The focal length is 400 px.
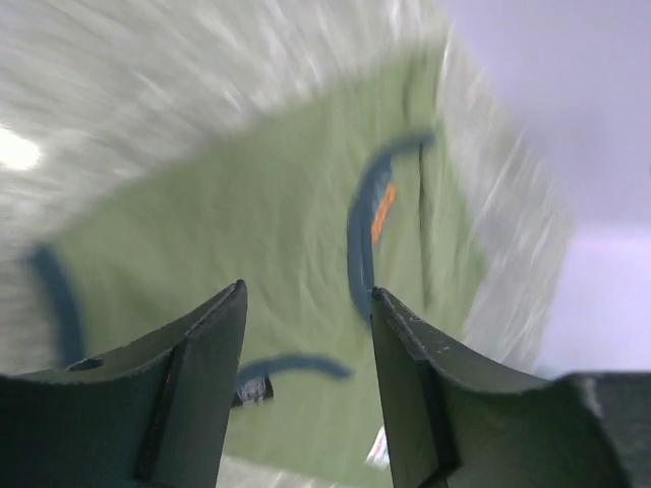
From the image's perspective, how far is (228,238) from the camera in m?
0.327

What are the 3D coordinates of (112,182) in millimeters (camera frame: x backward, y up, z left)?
(-267, 43, 143)

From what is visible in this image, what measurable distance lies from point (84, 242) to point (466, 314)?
1.650 ft

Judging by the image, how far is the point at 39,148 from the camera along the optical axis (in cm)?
23.9

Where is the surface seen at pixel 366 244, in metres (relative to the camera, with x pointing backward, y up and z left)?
(-0.434, 0.002, -0.046)

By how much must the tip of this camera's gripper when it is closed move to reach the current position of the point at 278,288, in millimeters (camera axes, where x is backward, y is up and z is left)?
(-215, -20, 36)

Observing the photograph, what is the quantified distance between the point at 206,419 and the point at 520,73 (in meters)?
0.601

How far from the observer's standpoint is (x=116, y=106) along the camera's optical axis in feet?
0.866

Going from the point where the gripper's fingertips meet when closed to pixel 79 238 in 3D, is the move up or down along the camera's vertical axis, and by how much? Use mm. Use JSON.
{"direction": "up", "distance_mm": 23}

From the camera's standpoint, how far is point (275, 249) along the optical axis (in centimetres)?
35.8

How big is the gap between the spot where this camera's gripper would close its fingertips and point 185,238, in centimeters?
18.6

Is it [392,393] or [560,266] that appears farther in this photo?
[560,266]

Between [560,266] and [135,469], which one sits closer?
[135,469]

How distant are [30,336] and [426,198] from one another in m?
0.416

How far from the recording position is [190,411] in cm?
9.0

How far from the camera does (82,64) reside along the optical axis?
25.0 cm

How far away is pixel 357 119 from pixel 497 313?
42.9 centimetres

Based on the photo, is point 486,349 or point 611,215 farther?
point 611,215

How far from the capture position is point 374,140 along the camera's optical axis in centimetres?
42.7

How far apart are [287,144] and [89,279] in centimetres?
19.0

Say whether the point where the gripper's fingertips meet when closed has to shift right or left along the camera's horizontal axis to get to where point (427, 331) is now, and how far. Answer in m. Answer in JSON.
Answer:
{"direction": "right", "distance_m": 0.032}

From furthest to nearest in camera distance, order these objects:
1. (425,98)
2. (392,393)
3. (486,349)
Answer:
(486,349)
(425,98)
(392,393)

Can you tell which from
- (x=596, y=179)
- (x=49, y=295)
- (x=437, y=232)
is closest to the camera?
(x=49, y=295)

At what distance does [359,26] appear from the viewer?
39.6 cm

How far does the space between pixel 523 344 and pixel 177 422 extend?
2.558 ft

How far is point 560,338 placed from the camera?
2.639 feet

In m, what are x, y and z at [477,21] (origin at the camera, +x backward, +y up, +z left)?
(-0.493, 0.281, -0.192)
